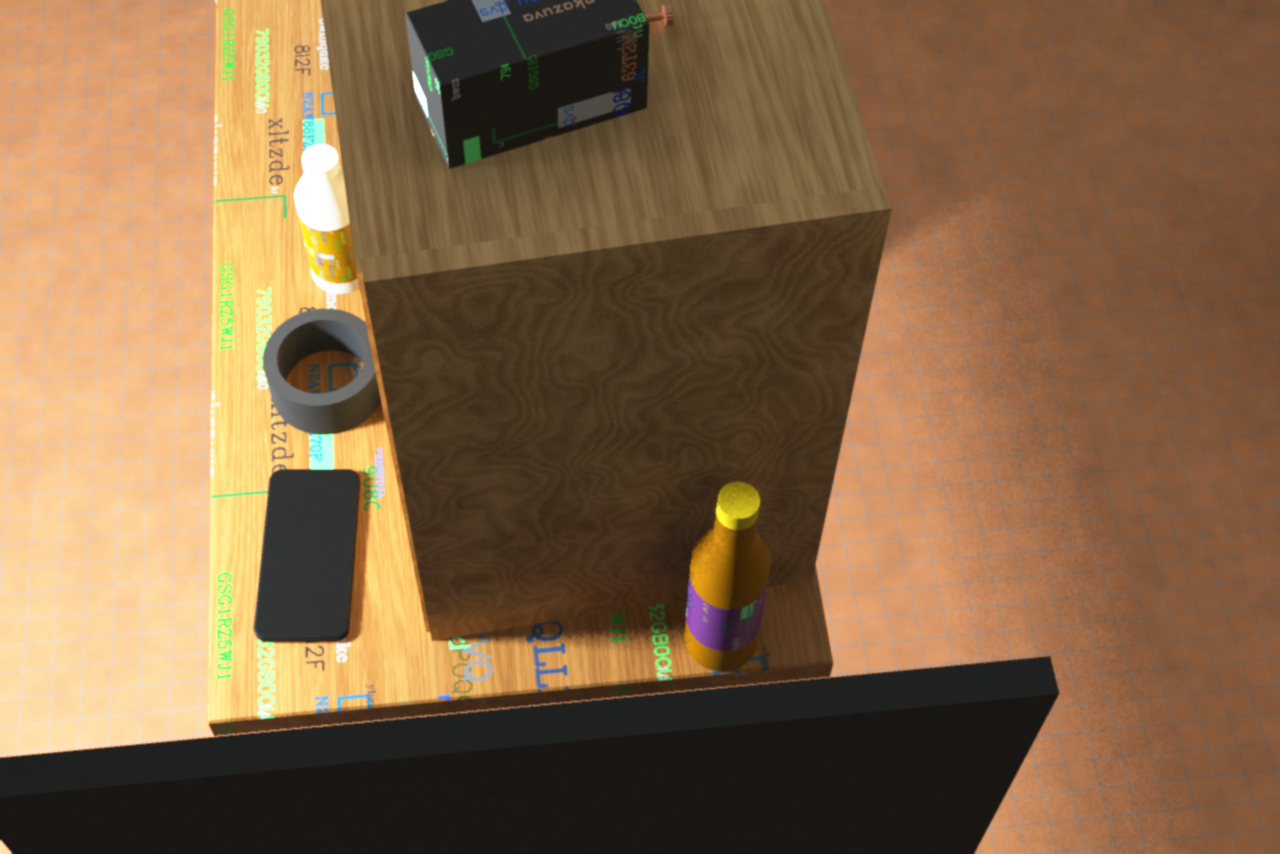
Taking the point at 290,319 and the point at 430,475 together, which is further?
the point at 290,319

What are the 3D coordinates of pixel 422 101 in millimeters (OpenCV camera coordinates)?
(-133, -199, 1130)

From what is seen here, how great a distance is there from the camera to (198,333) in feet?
8.927

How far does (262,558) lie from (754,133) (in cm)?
61.7

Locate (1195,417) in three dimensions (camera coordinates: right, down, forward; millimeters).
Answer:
(805, -14, 2673)

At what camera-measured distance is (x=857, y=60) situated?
3.022 meters

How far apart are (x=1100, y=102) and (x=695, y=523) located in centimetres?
182.4

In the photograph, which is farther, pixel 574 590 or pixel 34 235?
pixel 34 235

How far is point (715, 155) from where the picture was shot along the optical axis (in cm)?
112.9

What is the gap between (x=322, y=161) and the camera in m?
1.554

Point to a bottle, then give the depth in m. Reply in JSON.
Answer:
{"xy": [326, 220], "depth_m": 1.584}

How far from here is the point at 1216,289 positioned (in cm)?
279.3

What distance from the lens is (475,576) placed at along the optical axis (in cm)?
141.7

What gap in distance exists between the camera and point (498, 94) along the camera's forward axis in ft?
3.548

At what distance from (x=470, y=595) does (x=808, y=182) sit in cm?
48.8

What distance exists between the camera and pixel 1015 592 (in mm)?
2522

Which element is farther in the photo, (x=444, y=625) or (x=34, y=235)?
(x=34, y=235)

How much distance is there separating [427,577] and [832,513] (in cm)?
125.4
